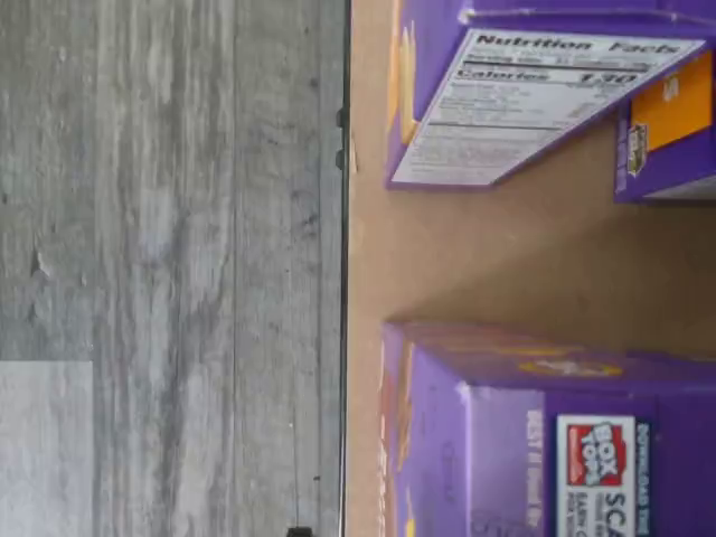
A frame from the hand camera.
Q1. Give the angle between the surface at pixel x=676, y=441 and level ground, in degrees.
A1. 6

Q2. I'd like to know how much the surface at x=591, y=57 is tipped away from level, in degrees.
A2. 90

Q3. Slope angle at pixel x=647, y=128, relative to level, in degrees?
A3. 88

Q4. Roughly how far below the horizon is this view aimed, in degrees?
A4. 88

